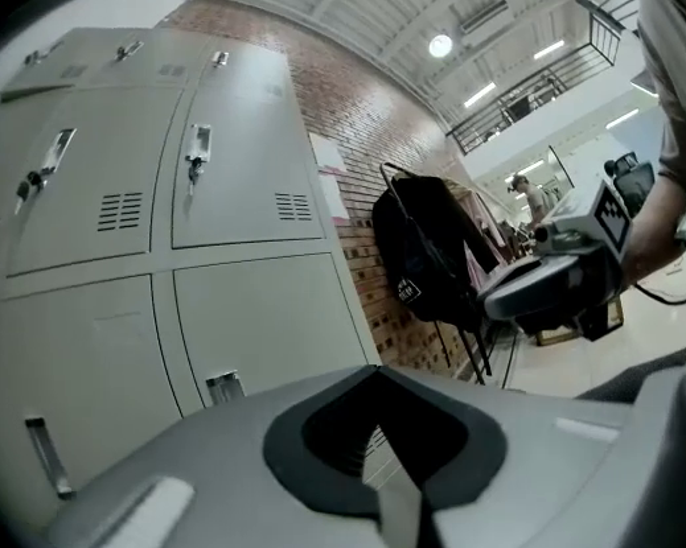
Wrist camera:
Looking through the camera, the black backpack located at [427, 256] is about 77.2 cm away.
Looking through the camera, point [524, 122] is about 225.4 cm away.
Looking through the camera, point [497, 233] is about 117.4 cm away.
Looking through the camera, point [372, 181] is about 129.7 cm away.
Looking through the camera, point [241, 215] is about 31.6 cm away.
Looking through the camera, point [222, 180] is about 31.3 cm away.
